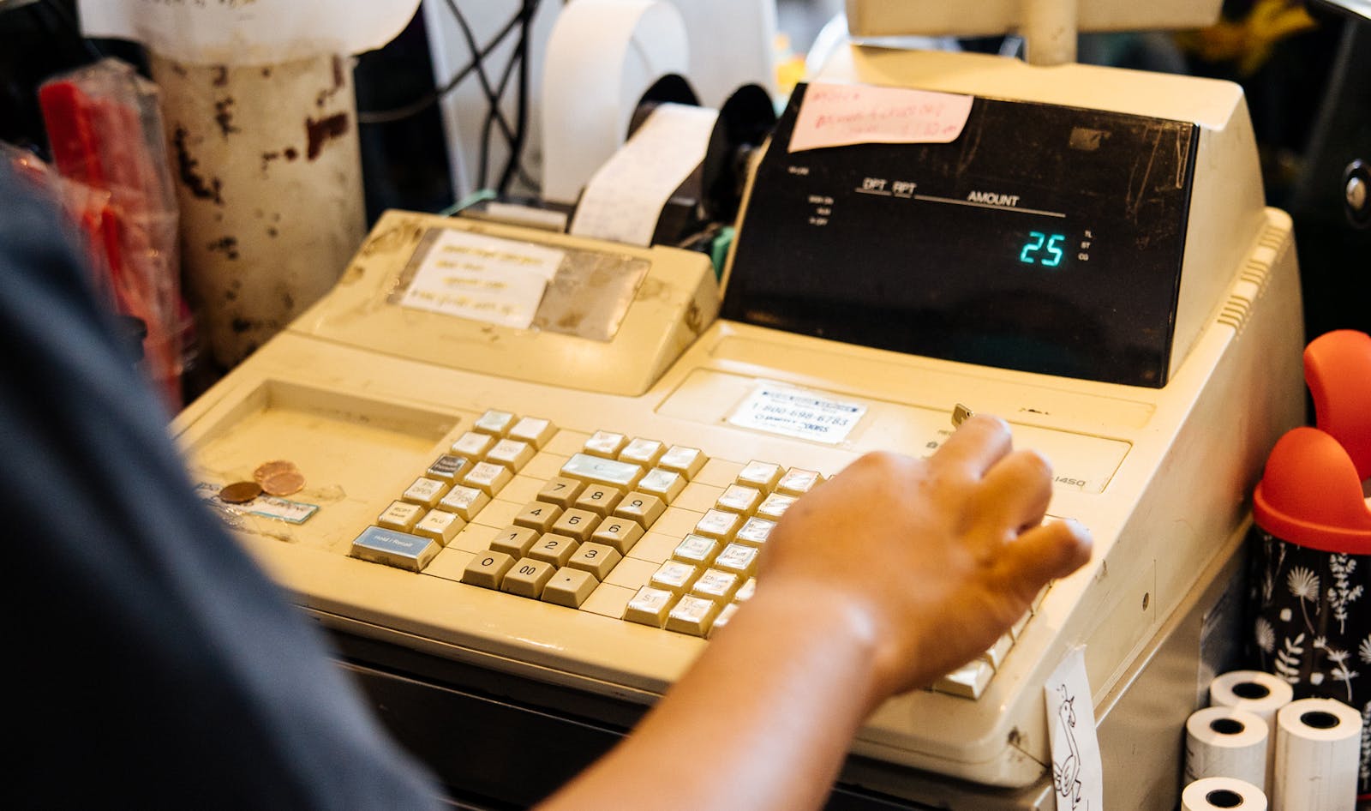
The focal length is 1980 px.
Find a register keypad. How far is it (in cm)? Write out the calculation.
Location: (609, 525)
Edges: (401, 486), (1026, 618)
Apparent size = sqrt((1026 - 401)**2 + (618 - 486)**2) = 639 px
Physical size ~ 23.8 cm
Depth = focal length * physical size / apparent size = 1980 * 23.8 / 639 = 73.7 cm
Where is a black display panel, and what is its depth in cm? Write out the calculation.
Location: (980, 242)
Edges: (738, 246), (1182, 237)
Apparent size = sqrt((1182 - 738)**2 + (246 - 237)**2) = 444 px
Physical size ~ 18.3 cm
Depth = focal length * physical size / apparent size = 1980 * 18.3 / 444 = 81.6 cm
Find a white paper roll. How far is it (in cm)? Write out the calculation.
Location: (1256, 703)
Edges: (1238, 669), (1270, 793)
Apparent size = sqrt((1270 - 1238)**2 + (793 - 669)**2) = 128 px
Physical size ~ 5.1 cm
Depth = focal length * physical size / apparent size = 1980 * 5.1 / 128 = 78.9 cm
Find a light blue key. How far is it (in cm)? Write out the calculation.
Location: (394, 548)
Edges: (353, 543), (436, 553)
Apparent size = sqrt((436 - 353)**2 + (553 - 543)**2) = 84 px
Physical size ~ 3.2 cm
Depth = focal length * physical size / apparent size = 1980 * 3.2 / 84 = 75.4 cm
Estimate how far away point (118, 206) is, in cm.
90.3
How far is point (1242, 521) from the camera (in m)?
0.830
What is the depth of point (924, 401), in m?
0.796
